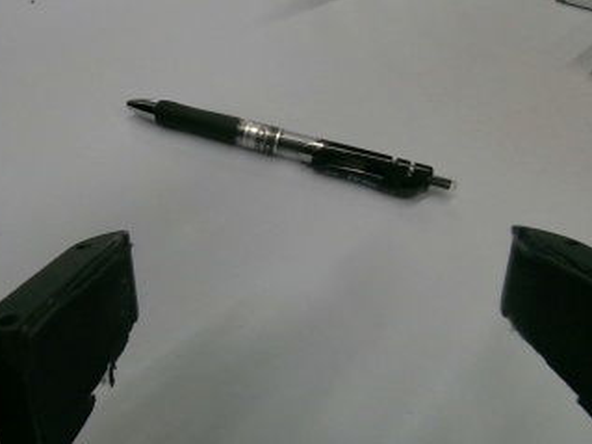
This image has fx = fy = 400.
Tell me the distance from the viewpoint to the surface at <47, 158>. I need it in inches. Answer in JSON.
=> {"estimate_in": 6.6}
Report the point-to-point distance between the surface at <492, 138> and the surface at <591, 197>. I need it in inches. Answer in JSON.
=> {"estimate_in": 2.0}
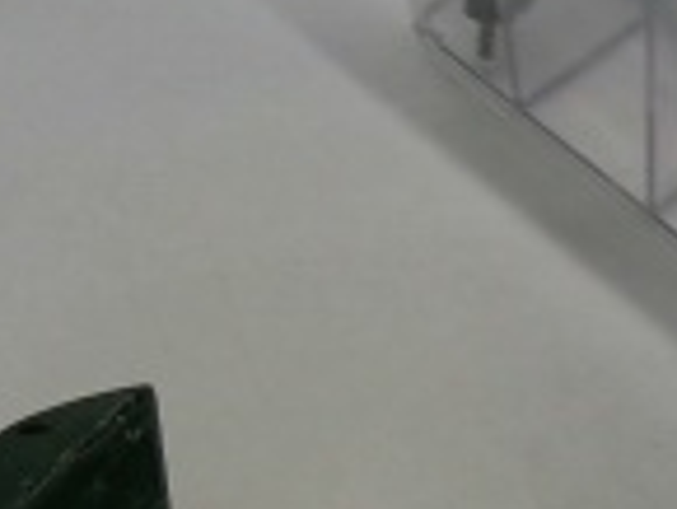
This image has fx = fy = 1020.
Tell me the distance from the viewpoint to the surface at <492, 408>. I need it in inches. Answer in JSON.
=> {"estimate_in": 7.3}
Report the point-to-point distance between the surface at <329, 21> and the surface at <179, 217>. I need it in inches. Answer in JSON.
=> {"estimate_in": 2.5}
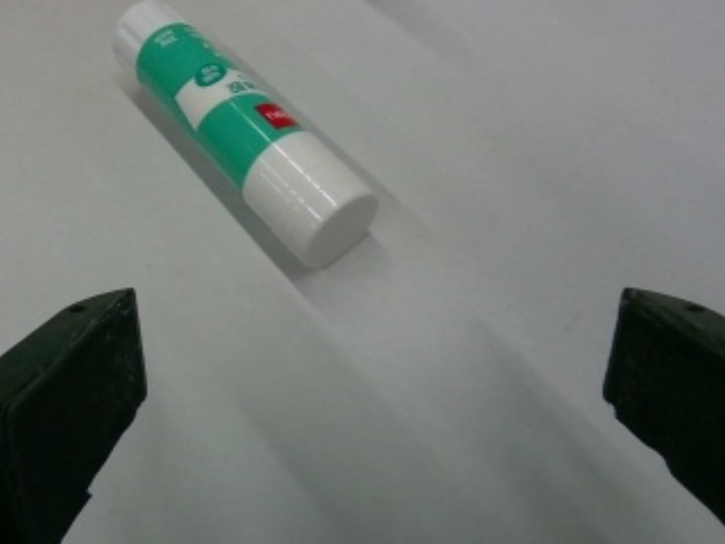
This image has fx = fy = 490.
Tell me the distance from the viewpoint to the surface at <615, 207>. I need it in inches. Answer in JSON.
=> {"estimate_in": 5.8}
Report the point-to-point distance between the surface at <379, 499> and the surface at <214, 148>. I need it in inches. Answer in JSON.
=> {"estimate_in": 3.8}
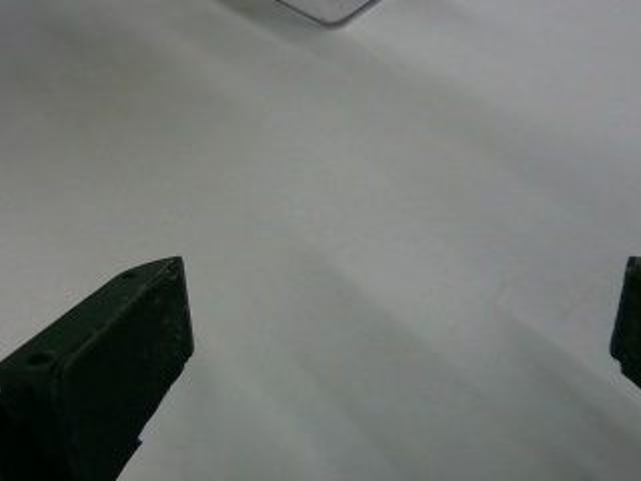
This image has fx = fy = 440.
Tell me the distance from the viewpoint to the surface at <287, 219>. I need it in inches. Answer in JSON.
=> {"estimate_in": 6.1}
Report the point-to-point distance between the surface at <325, 91> and the surface at <491, 461>. I need it in inches. Answer in JSON.
=> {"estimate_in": 5.9}
